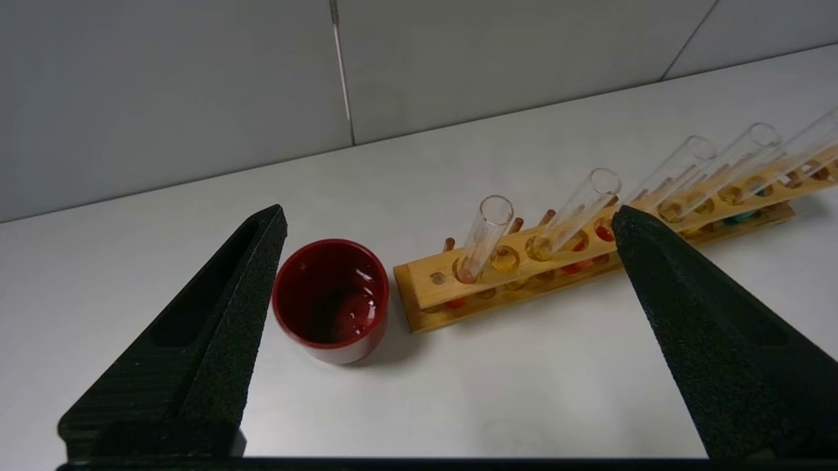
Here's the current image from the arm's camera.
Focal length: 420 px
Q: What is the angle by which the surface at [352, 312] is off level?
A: 13 degrees
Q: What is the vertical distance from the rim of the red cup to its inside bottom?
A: 0.079 metres
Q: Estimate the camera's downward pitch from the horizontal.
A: 64 degrees
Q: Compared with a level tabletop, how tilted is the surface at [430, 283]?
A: 4 degrees
